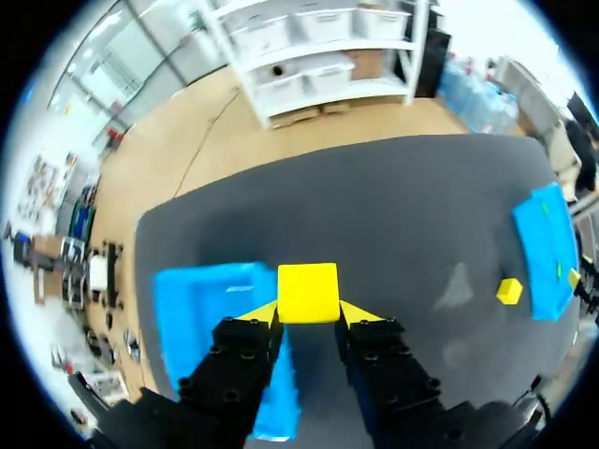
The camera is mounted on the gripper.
How far back from the lens is the held yellow cube near [307, 290]? 10.0 cm.
The spot at [184, 140] — depth? 144.9 cm.
In this picture, how far from the camera is the spot at [240, 234]? 28.0 cm.
distance from camera to the spot at [387, 323]? 8.2 cm.
Out of the spot at [267, 274] and the spot at [222, 194], which one is the farther away? The spot at [222, 194].
Range to the spot at [183, 273]? 20.3 cm.
